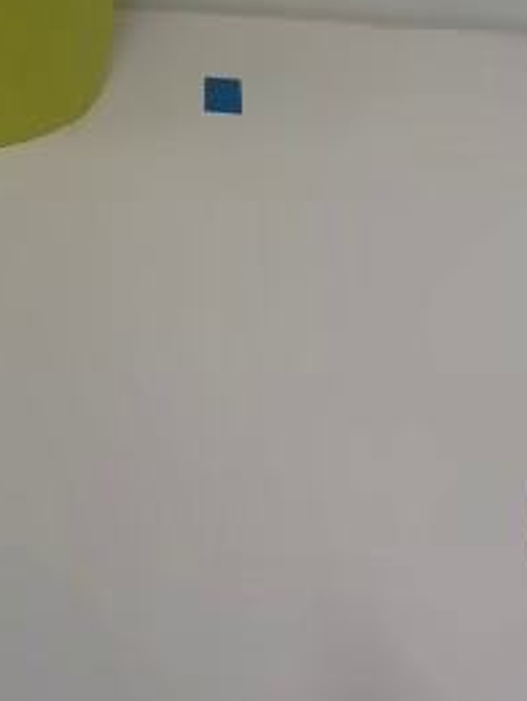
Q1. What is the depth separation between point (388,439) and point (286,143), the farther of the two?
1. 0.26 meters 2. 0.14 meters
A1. 2

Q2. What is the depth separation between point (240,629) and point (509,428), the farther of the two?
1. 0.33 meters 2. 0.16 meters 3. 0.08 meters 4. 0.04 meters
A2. 3

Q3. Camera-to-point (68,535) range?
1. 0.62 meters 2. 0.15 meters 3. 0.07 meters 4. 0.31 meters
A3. 4

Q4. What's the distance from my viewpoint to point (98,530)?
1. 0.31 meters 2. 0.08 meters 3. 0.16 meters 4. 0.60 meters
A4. 1

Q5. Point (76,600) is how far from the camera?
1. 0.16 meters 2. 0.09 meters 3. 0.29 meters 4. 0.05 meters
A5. 3

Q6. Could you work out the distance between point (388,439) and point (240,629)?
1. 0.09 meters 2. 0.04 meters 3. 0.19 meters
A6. 1

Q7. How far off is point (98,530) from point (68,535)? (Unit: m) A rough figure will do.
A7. 0.01 meters

